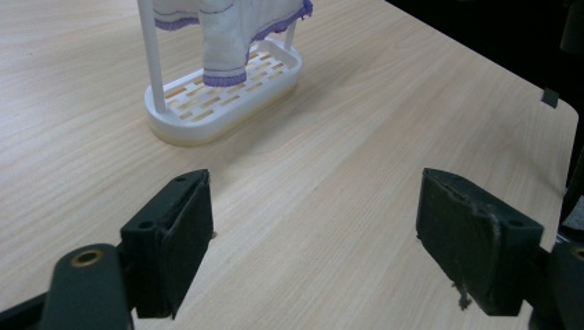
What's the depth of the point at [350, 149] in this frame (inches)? The point at [350, 149] sits about 11.1 in away.
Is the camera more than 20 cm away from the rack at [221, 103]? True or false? true
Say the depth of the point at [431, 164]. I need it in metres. Maybe 0.295 m.
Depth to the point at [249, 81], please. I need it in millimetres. About 290 mm from the camera.
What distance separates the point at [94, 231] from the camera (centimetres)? The camera is 18.8 cm from the point at [94, 231].
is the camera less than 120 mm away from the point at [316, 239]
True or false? false
